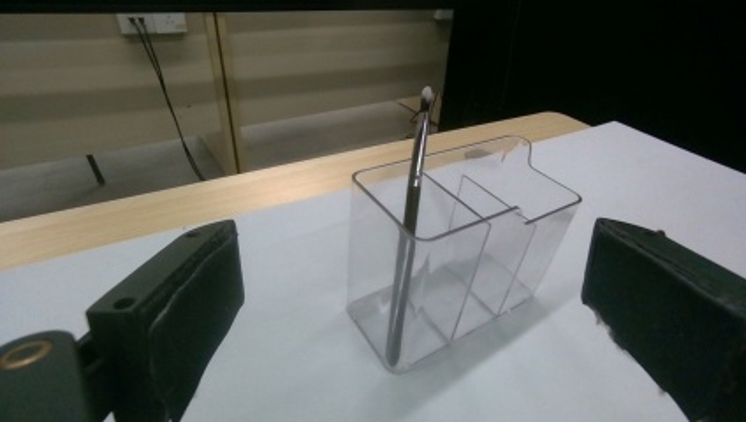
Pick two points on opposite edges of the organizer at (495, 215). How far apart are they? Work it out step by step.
Actual size ≈ 14.1 cm
Edge pixels: (349, 289), (545, 176)
Apparent size = sqrt((545 - 349)^2 + (289 - 176)^2) = 226 px
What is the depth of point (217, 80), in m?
1.263
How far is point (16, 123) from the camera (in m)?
1.020
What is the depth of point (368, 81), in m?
1.608
